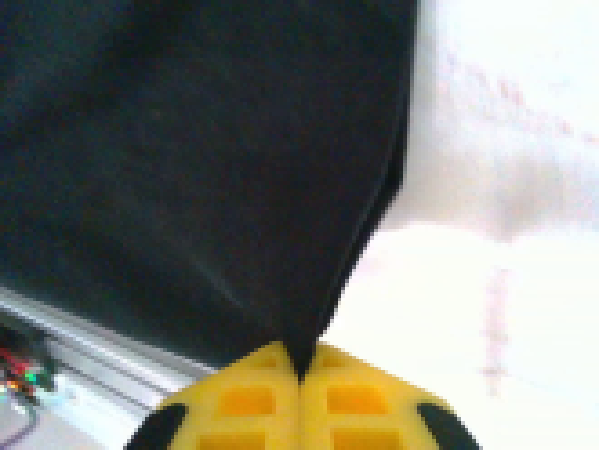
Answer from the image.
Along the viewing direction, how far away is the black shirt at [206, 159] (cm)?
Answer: 15.3
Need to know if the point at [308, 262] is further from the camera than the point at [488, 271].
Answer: Yes
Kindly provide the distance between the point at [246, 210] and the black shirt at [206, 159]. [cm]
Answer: 2.7
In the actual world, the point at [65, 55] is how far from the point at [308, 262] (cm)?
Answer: 14.4
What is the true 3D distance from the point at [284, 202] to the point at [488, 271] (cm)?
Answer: 7.6
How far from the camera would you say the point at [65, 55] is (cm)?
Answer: 16.5
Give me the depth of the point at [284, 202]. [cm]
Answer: 14.4
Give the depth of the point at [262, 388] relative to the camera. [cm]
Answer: 7.0
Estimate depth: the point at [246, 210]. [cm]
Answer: 15.2
